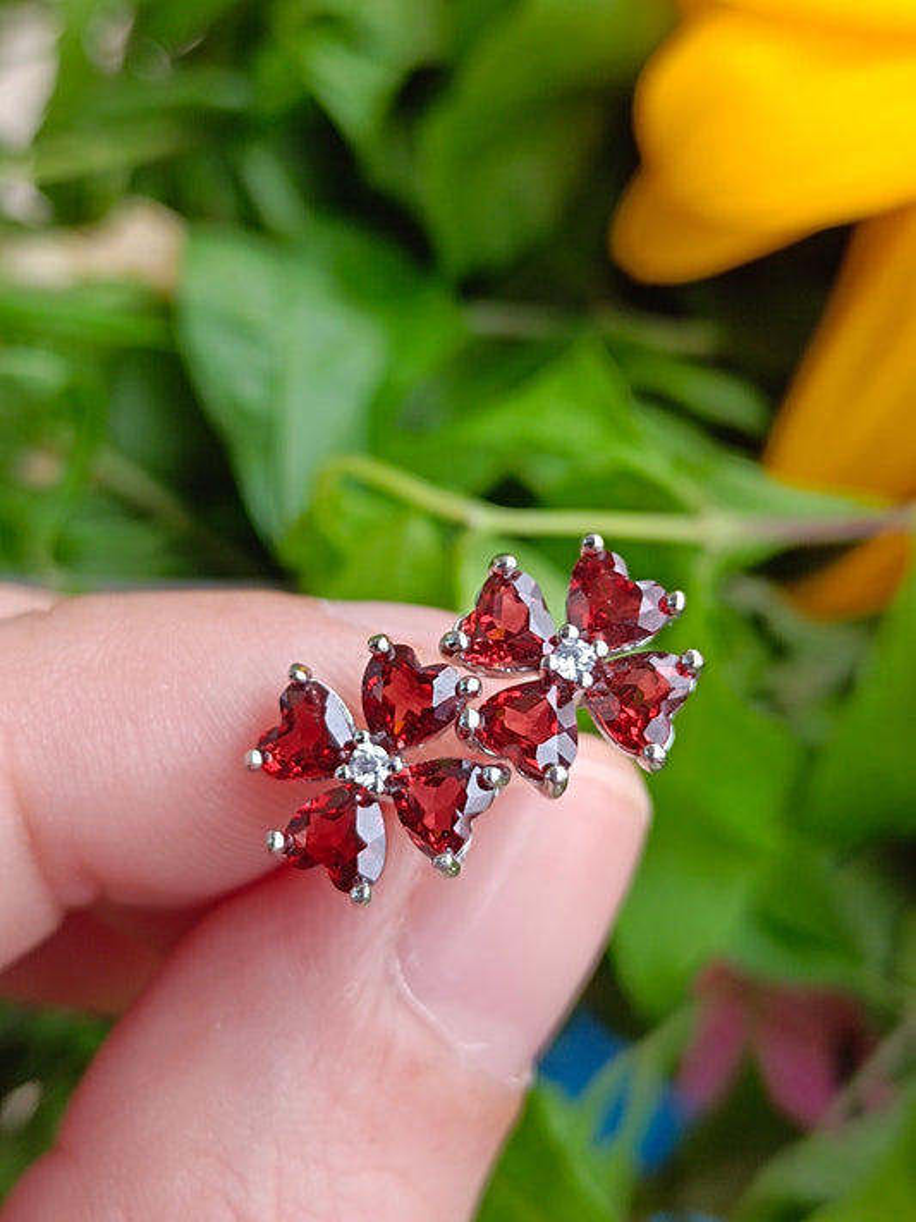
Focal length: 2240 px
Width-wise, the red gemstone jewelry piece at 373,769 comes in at 10 mm.
